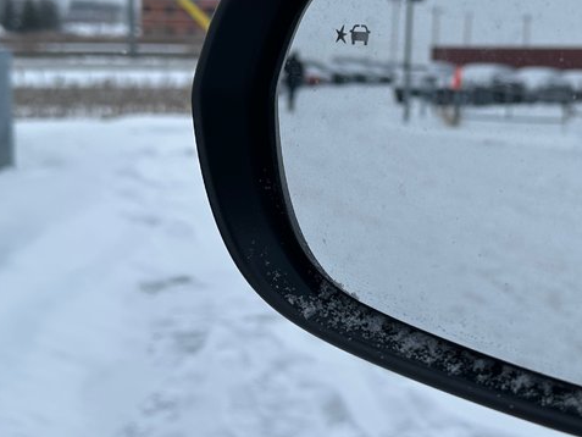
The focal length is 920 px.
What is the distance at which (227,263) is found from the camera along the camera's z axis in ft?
16.2

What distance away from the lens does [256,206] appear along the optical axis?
138cm

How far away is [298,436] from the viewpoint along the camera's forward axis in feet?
9.95

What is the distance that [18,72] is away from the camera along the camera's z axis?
69.2ft

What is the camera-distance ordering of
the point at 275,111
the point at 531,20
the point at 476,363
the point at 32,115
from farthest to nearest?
the point at 32,115 > the point at 531,20 > the point at 275,111 > the point at 476,363

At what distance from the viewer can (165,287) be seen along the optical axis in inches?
178

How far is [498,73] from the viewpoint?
188 cm

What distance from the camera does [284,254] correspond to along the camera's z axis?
1.38 meters

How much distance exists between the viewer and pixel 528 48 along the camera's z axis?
179cm

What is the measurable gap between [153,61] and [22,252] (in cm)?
2389

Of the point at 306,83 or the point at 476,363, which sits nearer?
the point at 476,363

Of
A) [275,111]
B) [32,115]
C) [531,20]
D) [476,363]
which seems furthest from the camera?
[32,115]

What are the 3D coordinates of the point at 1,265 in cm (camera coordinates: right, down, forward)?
(-134, 21, 450)

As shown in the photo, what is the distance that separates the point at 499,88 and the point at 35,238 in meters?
3.54

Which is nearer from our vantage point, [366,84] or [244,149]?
[244,149]

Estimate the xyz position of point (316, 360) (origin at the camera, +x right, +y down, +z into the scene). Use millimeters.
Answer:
(104, 549, 3650)

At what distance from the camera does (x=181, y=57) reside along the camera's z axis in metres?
23.6

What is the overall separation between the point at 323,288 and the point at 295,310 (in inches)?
3.1

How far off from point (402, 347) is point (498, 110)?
1115 millimetres

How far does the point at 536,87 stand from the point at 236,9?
88 centimetres

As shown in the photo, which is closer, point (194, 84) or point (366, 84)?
point (194, 84)

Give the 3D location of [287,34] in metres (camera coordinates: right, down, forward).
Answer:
(-0.01, -0.29, 1.46)

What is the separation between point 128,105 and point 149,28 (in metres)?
6.18
